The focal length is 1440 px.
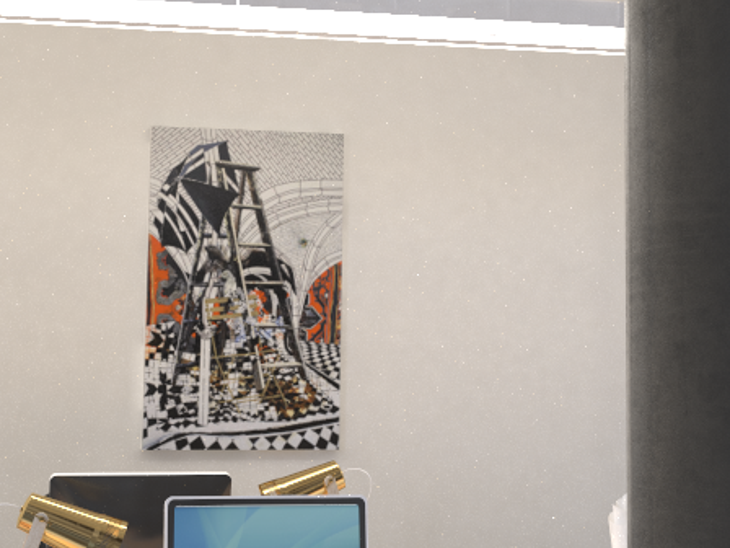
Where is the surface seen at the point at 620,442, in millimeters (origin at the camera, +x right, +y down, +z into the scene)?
(996, 655, 5729)

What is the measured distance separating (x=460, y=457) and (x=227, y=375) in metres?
0.96

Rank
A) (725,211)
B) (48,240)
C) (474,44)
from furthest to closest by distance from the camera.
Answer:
(48,240) > (474,44) > (725,211)

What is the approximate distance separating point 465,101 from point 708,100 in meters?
4.53

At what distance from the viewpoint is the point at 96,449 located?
529cm

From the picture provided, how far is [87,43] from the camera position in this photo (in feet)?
17.5

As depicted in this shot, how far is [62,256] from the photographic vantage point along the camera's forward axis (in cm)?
528

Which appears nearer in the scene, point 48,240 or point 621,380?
point 48,240

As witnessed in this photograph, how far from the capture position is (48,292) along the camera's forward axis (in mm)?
5265

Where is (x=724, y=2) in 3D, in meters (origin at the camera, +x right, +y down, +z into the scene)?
(0.28, -0.21, 1.12)

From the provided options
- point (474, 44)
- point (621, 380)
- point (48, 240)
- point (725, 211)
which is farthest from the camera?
point (621, 380)

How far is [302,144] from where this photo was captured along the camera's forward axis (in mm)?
5438

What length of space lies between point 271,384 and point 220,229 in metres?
0.60

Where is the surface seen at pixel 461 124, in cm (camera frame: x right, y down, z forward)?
(38, -58, 563)

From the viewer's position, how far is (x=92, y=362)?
5295mm

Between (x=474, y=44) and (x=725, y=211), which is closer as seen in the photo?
(x=725, y=211)

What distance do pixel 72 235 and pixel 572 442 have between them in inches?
81.8

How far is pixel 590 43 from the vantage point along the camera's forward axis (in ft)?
13.3

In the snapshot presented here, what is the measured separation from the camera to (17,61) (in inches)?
207

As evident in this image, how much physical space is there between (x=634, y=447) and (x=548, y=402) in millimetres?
4462

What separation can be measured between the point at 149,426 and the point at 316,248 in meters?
0.90

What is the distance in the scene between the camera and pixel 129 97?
5349 millimetres

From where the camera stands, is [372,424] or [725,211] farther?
[372,424]
